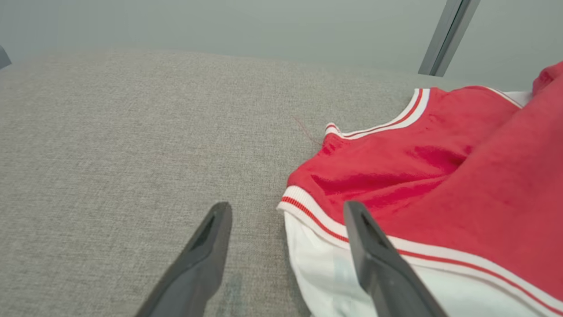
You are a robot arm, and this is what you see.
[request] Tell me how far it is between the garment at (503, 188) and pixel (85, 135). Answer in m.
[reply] Best guess: 0.284 m.
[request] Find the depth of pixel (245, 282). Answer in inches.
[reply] I'd say 5.2 in.
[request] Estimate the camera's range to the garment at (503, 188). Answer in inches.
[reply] It's roughly 6.4 in from the lens.
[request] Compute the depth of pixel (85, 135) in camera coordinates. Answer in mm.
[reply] 211 mm.
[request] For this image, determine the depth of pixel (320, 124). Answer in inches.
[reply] Maybe 9.2 in.
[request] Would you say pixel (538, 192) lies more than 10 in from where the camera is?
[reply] No.
